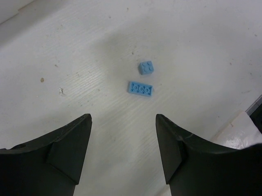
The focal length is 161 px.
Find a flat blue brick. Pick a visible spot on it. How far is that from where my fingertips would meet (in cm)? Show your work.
Where the fingertips would meet: at (125, 117), depth ≈ 14.9 cm
Flat blue brick: at (140, 88), depth ≈ 21.9 cm
Forward = object depth - fingertip depth = 21.9 - 14.9 = 7.0 cm
Right of the fingertips ≈ 1.7 cm
Down from the fingertips ≈ -3.2 cm
Total distance = sqrt(forward^2 + right^2 + down^2) = sqrt(7.0^2 + 1.7^2 + (-3.2)^2) = 7.9 cm
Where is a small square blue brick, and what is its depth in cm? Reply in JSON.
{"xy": [146, 68], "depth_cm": 21.7}
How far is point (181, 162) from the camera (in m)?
0.080
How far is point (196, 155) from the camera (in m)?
0.062
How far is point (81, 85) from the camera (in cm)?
20.4
